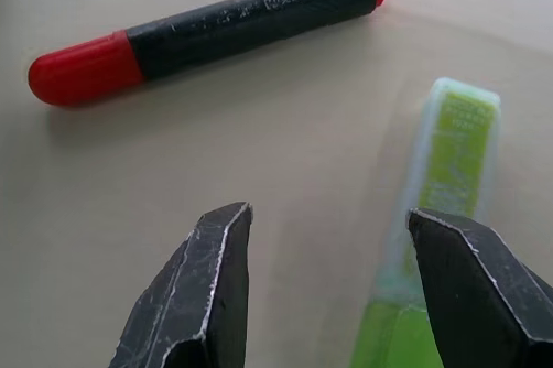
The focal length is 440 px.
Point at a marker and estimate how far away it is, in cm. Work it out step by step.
Location: (78, 74)
Endpoints: (198, 9), (214, 59)
Apparent size = √((214 - 198)² + (59 - 9)²) = 52 px
Real size ≈ 1.7 cm
Distance from the camera = focal length × real size / apparent size = 440 × 1.7 / 52 = 14.4 cm
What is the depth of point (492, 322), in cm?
6.4
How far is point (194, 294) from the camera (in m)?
0.064
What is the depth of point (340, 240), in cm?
12.7
